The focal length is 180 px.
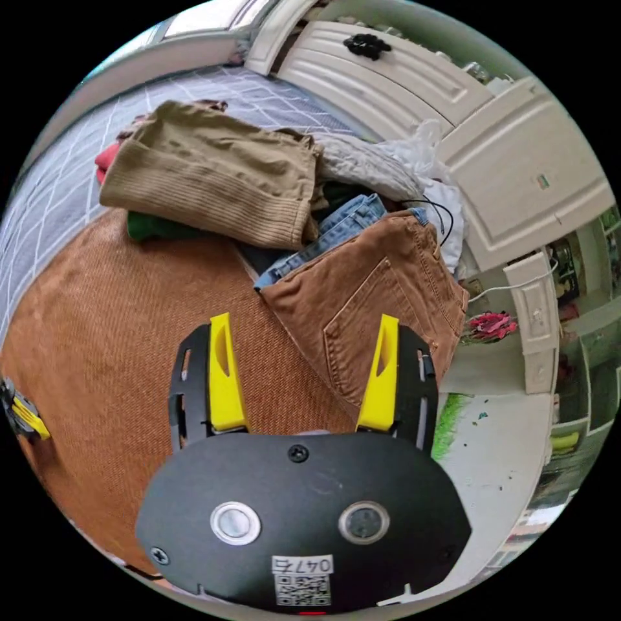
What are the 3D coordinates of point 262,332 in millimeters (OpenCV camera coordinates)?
(-81, 29, 292)

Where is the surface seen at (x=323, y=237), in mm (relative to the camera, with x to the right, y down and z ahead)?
(21, -135, 297)

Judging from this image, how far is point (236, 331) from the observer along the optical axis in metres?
0.274

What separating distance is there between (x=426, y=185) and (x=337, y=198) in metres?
0.415

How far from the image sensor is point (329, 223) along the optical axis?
1.056ft

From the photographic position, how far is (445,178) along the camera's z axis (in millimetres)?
487

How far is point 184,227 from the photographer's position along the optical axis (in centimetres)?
24.9

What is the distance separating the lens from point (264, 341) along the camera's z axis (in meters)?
0.291

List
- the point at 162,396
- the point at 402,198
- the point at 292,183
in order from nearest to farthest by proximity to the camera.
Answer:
the point at 162,396 → the point at 292,183 → the point at 402,198

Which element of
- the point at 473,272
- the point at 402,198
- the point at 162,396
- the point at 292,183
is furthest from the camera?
the point at 473,272

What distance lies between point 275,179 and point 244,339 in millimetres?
280

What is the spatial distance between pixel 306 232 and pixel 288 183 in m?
0.096

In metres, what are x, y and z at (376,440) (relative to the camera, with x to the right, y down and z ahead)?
(0.020, 0.039, 0.047)

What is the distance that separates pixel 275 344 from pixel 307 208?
0.758 feet

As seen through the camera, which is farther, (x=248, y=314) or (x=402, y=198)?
(x=402, y=198)

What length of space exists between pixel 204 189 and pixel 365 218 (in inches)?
12.02

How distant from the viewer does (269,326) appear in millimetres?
299

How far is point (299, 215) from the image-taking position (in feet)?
0.879

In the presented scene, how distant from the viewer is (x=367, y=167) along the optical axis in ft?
1.173

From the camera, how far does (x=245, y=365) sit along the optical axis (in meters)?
0.269

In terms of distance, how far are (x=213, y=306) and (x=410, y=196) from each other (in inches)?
21.91

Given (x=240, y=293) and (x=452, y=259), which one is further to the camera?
(x=452, y=259)
